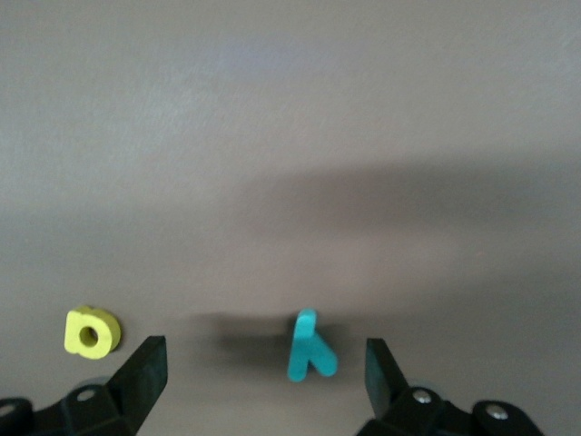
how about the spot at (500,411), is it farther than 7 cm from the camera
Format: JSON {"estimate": true}
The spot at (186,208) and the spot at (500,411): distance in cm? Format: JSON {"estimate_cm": 14.0}
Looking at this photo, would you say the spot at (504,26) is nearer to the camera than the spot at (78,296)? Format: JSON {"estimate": true}
